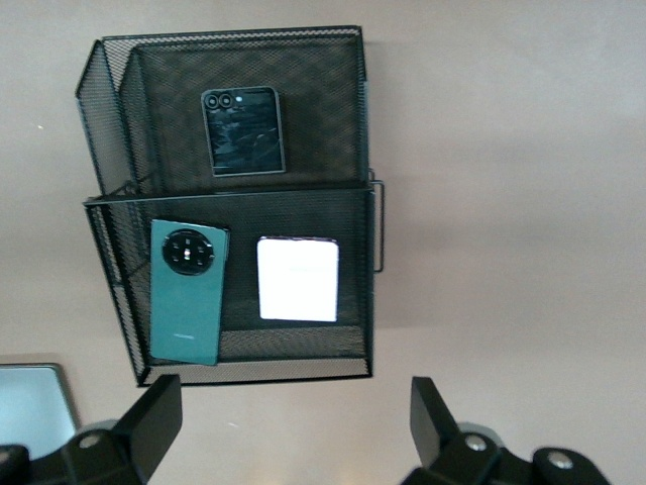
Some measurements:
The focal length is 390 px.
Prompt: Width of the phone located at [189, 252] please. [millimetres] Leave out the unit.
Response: 67

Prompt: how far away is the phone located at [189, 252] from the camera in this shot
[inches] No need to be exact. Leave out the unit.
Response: 14

